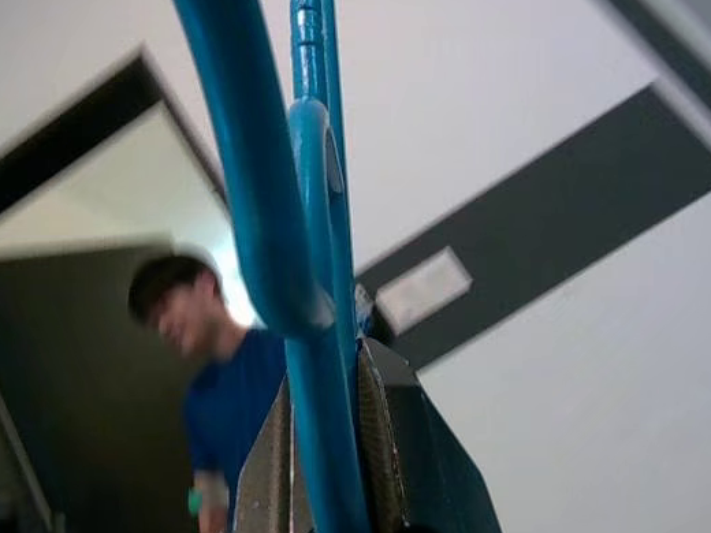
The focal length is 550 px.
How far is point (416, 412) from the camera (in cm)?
7.7
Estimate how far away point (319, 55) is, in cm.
11.2
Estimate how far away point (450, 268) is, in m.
1.02
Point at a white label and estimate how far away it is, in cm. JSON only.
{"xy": [406, 299], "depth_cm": 102.1}
